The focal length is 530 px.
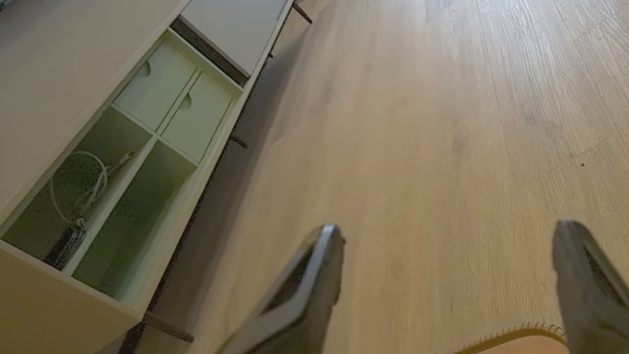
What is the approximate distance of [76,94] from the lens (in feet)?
6.69

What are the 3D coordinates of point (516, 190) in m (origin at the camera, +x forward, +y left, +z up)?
(0.796, -0.318, -0.023)

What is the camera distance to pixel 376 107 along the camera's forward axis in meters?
1.45

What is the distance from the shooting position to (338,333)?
0.93 metres

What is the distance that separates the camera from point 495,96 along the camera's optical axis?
1.01 meters

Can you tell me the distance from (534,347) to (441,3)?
52.24 inches

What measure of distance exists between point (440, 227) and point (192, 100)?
3.820 feet

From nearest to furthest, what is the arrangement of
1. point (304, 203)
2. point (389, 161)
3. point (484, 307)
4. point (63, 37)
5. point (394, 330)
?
point (484, 307), point (394, 330), point (389, 161), point (304, 203), point (63, 37)

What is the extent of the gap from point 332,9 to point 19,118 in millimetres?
1399

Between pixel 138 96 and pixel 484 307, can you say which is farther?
pixel 138 96

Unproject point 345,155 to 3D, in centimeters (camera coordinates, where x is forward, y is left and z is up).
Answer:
(141.8, -8.5, 5.8)

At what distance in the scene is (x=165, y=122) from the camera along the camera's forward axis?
5.636 ft

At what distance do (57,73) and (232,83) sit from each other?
583 millimetres

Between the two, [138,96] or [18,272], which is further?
[138,96]

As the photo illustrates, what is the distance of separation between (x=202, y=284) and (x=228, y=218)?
253mm

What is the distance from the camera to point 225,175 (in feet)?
7.18

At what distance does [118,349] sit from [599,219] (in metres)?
1.48

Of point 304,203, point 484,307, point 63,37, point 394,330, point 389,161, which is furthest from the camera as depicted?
point 63,37

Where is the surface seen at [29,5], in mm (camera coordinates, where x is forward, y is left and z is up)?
(2101, 991, 613)

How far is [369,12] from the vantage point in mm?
2094

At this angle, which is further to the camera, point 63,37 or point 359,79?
point 63,37

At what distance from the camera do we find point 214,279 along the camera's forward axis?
160.0 cm

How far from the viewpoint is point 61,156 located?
1.48 m
